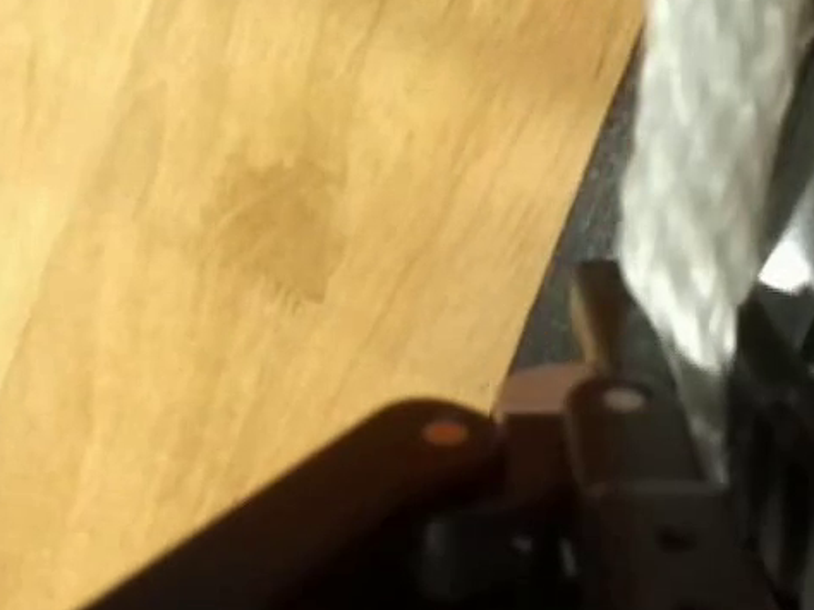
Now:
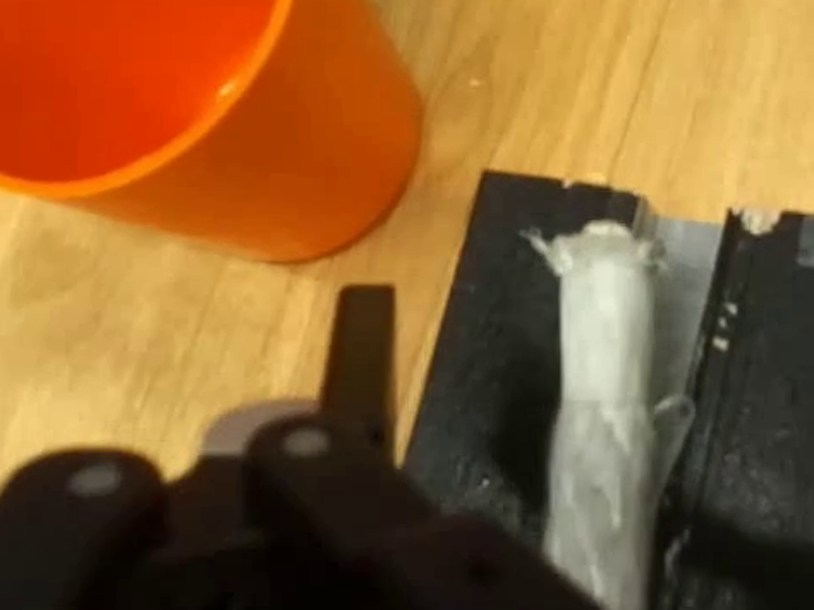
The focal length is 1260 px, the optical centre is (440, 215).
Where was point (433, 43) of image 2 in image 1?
out of view
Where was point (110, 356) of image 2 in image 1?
out of view
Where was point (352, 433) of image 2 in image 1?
on the gripper
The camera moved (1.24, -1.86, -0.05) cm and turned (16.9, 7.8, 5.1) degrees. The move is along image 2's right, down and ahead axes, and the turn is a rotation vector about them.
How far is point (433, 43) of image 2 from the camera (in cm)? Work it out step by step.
In image 1: out of view, so can't triangulate
Estimated depth ≈ 28.3 cm
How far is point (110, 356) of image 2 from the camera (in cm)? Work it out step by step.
In image 1: out of view, so can't triangulate
Estimated depth ≈ 28.8 cm
